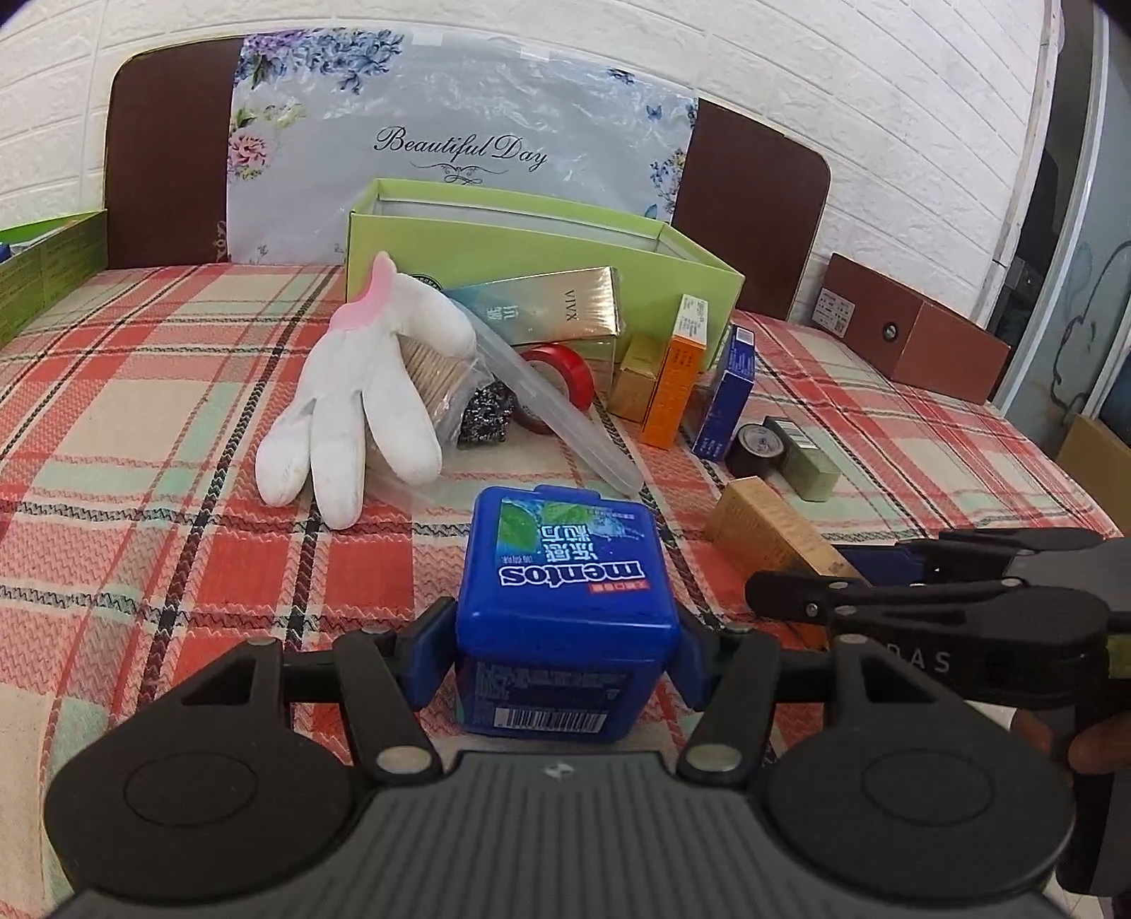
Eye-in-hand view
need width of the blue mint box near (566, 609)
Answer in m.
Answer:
0.050
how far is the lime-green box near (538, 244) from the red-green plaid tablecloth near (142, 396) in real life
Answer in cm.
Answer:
26.1
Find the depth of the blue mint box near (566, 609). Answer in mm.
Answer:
113
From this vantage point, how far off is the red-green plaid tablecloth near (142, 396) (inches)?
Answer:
9.1
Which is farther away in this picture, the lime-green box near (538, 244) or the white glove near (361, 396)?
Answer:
lime-green box
